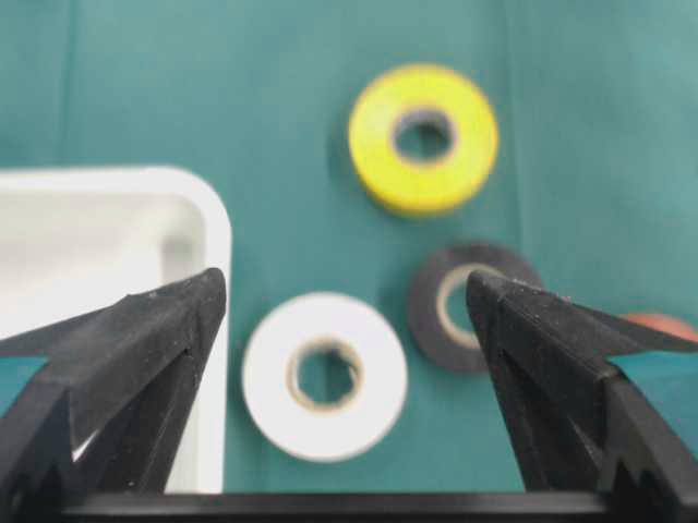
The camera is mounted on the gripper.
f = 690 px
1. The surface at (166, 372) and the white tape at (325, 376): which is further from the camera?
The white tape at (325, 376) is deeper.
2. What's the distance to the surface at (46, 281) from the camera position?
Close to 14.4 in.
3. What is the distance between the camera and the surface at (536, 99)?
Estimated at 15.0 in.
